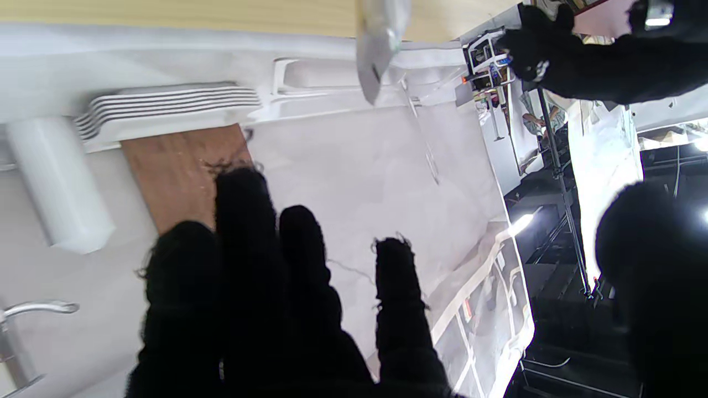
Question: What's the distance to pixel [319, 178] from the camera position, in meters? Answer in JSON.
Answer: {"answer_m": 0.597}

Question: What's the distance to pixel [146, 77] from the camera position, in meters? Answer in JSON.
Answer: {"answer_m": 0.420}

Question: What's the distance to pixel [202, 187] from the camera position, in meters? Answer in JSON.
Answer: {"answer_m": 0.458}

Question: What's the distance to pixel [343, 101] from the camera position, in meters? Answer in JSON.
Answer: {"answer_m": 0.632}

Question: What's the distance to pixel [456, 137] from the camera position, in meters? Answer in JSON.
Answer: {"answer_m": 0.984}

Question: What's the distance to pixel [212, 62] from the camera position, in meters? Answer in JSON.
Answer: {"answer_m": 0.477}

